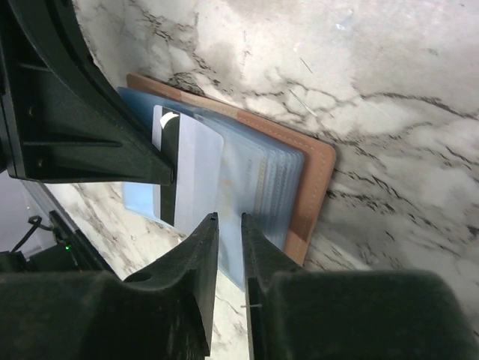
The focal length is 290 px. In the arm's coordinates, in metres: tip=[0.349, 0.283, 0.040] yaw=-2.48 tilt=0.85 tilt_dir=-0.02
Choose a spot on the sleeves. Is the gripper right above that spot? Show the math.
Sleeves: at (258, 176)
Where the gripper would land: (240, 215)
Error right in the image ≈ 0.013 m
Error up in the image ≈ 0.024 m
Image right, in the arm's axes = (cos(yaw), sin(yaw)) = (cos(-2.48), sin(-2.48)) = (-0.789, -0.614)
Image up, in the arm's axes = (-sin(yaw), cos(yaw)) = (0.614, -0.789)
Move = error right × image right + error up × image up = 0.013 × (-0.789, -0.614) + 0.024 × (0.614, -0.789) = (0.004, -0.027) m
Target = tip + move = (0.349, 0.283) + (0.004, -0.027) = (0.353, 0.256) m
Length of the move = √(0.004² + (-0.027)²) = 0.027 m
Lined up (within 0.02 m)? 0.027 ≥ 0.02, so no
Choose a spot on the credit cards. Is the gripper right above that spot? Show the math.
Credit cards: at (196, 168)
Where the gripper would land: (240, 215)
Error right in the image ≈ -0.036 m
Error up in the image ≈ 0.018 m
Image right, in the arm's axes = (cos(yaw), sin(yaw)) = (cos(-2.48), sin(-2.48)) = (-0.789, -0.614)
Image up, in the arm's axes = (-sin(yaw), cos(yaw)) = (0.614, -0.789)
Move = error right × image right + error up × image up = -0.036 × (-0.789, -0.614) + 0.018 × (0.614, -0.789) = (0.039, 0.008) m
Target = tip + move = (0.349, 0.283) + (0.039, 0.008) = (0.388, 0.291) m
Length of the move = √(0.039² + 0.008²) = 0.040 m
Lined up (within 0.02 m)? 0.040 ≥ 0.02, so no
